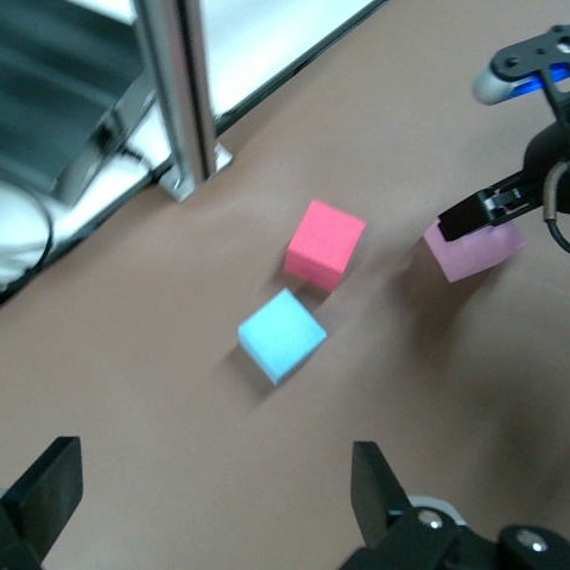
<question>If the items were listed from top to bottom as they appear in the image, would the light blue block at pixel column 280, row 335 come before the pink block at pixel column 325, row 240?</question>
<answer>No.</answer>
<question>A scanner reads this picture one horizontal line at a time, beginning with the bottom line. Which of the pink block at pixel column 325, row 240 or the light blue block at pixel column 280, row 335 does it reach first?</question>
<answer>The light blue block.</answer>
